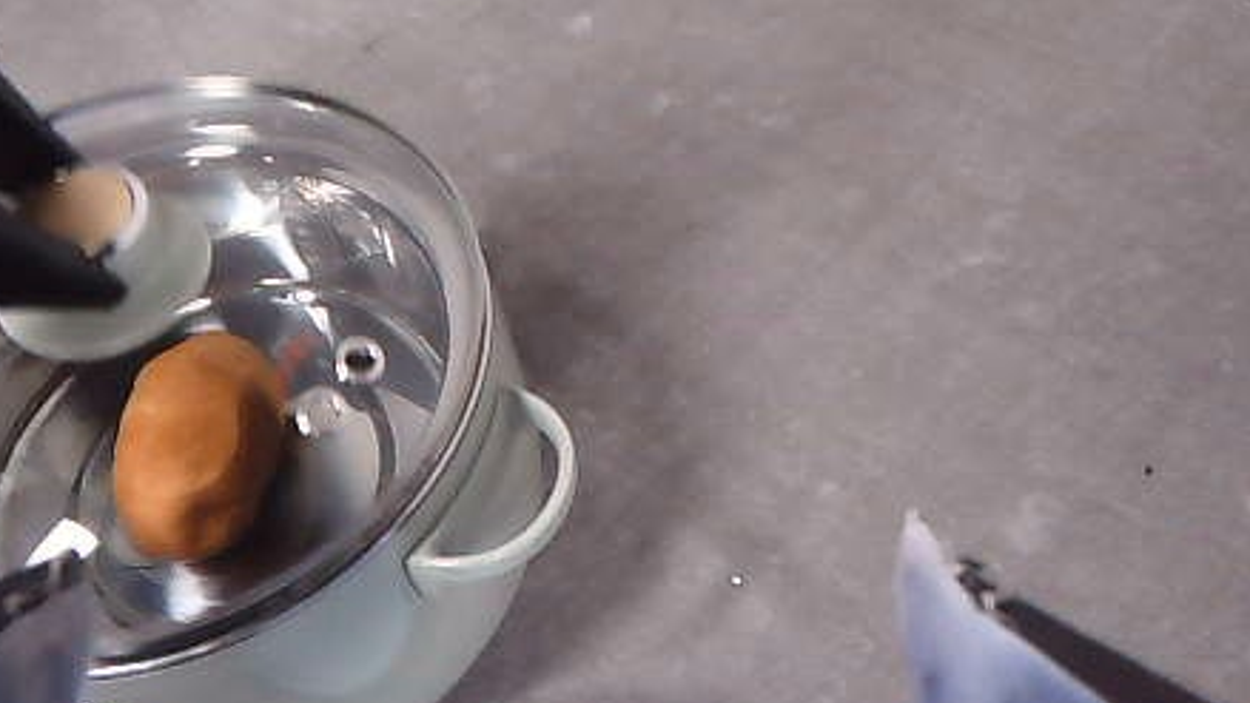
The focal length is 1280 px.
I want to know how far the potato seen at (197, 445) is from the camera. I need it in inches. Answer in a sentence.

The distance between the lens and the potato seen at (197, 445) is 18.0 inches.

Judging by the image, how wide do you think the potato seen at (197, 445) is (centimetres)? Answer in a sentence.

For the potato seen at (197, 445), the width is 6.1 centimetres.

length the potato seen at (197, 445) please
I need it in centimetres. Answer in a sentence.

Based on the photo, the length of the potato seen at (197, 445) is estimated at 8.7 centimetres.

